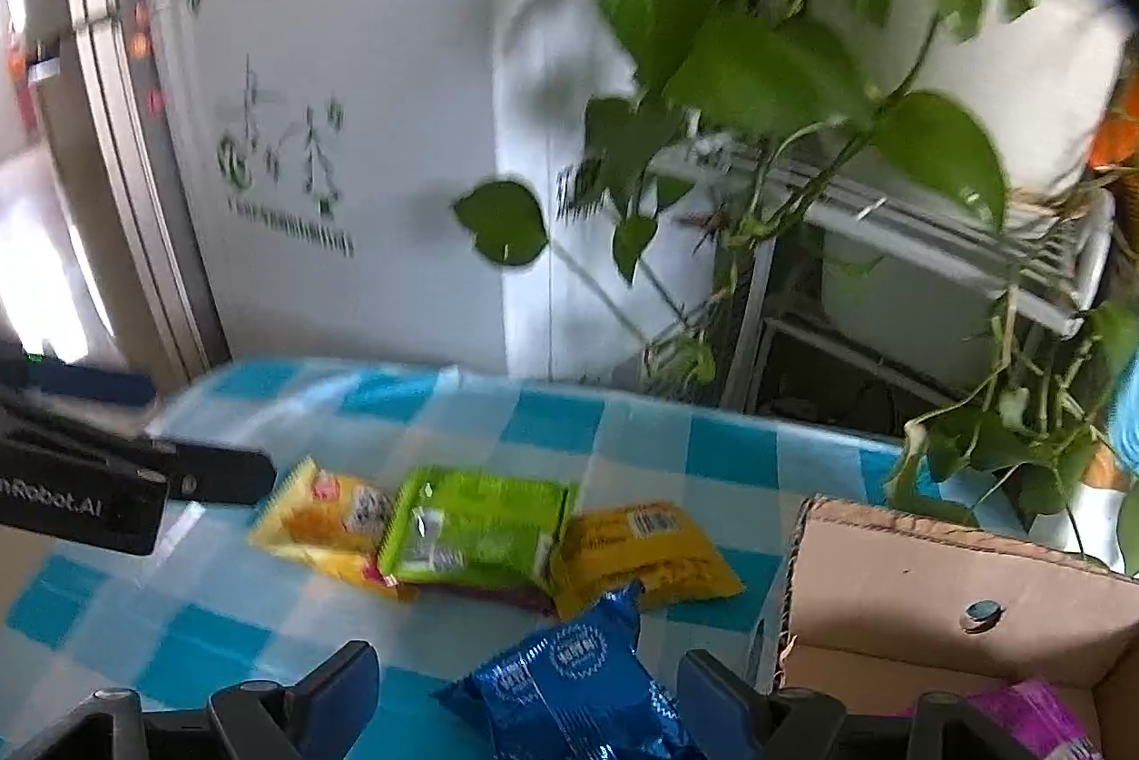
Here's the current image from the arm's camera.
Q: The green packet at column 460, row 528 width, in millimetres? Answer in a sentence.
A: The green packet at column 460, row 528 has a width of 75 mm.
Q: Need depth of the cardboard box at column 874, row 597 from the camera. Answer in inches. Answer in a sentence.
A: The cardboard box at column 874, row 597 lies at roughly 9.3 in from the camera.
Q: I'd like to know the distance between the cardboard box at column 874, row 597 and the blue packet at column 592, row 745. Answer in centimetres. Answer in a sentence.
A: The actual distance between the cardboard box at column 874, row 597 and the blue packet at column 592, row 745 is close to 12.6 cm.
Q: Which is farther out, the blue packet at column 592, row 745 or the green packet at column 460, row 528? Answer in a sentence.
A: Of the two, the blue packet at column 592, row 745 and the green packet at column 460, row 528, the farther is the green packet.
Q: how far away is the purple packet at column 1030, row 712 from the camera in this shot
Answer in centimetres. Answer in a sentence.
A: Measured from the camera, the purple packet at column 1030, row 712 is 17.7 cm away.
